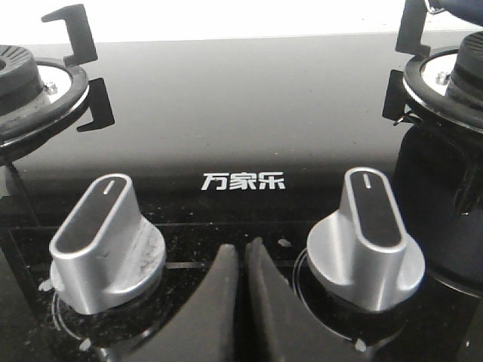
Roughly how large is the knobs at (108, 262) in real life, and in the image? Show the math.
True size ≈ 4.3 cm
Edge pixels: (75, 204), (130, 301)
Size in the image = sqrt((130 - 75)^2 + (301 - 204)^2) = 112 px
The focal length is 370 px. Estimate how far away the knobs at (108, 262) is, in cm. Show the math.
Depth = focal length * true size / size in the image = 370 * 4.3 / 112 = 14.2 cm
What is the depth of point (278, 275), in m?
0.089
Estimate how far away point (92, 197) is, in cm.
15.0
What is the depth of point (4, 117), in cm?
27.1
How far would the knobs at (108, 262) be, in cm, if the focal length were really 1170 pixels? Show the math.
Depth = focal length * true size / size in the image = 1170 * 4.3 / 112 = 44.9 cm
